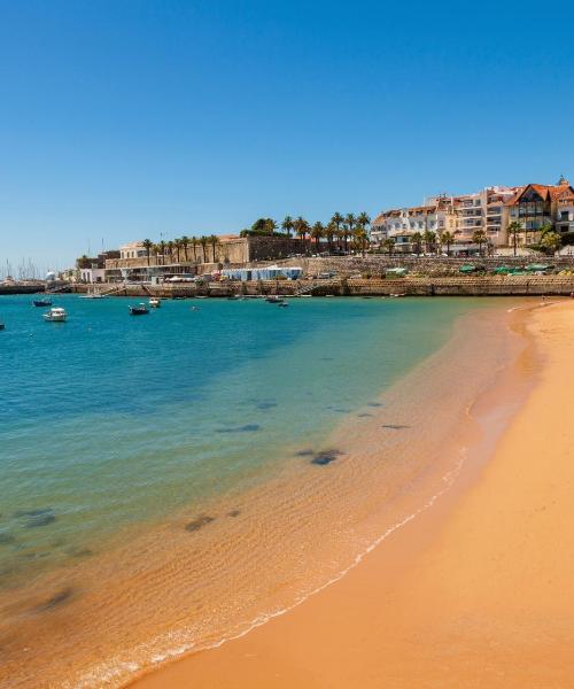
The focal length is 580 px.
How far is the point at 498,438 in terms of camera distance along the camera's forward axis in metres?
16.2

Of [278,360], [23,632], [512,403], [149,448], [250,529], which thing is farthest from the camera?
[278,360]

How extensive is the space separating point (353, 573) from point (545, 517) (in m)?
4.07

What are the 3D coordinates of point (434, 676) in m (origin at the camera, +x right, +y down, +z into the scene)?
(1.68, 3.78, 6.62)

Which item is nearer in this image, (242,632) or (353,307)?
(242,632)

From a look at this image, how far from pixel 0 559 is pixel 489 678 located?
8077 millimetres

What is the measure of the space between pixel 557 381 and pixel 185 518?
17.3 metres

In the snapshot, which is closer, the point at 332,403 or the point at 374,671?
the point at 374,671

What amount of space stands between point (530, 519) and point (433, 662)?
475cm

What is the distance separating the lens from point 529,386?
75.2ft

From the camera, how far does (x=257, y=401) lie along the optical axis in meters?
22.3

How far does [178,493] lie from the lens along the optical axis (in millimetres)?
12844

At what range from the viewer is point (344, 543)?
10188mm

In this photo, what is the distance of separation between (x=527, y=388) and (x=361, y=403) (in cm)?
671

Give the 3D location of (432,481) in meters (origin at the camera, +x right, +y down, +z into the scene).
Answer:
(3.29, 3.11, 13.18)

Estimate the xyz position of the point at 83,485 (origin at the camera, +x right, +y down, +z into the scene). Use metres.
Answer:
(-4.71, 3.25, 13.45)

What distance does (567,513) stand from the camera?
10.8 meters

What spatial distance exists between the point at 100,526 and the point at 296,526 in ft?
12.5

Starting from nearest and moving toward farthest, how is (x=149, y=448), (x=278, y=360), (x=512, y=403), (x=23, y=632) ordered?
(x=23, y=632) → (x=149, y=448) → (x=512, y=403) → (x=278, y=360)

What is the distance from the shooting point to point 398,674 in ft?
22.1

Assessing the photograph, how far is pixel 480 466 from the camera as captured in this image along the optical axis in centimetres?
1401

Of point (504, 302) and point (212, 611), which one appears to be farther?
point (504, 302)

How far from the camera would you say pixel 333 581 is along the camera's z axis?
8.94 m
